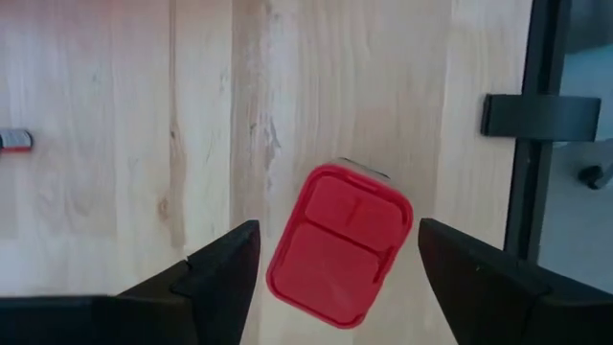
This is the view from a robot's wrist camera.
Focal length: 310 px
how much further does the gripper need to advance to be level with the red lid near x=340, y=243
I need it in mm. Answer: 12
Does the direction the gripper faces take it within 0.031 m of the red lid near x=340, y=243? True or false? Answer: True.
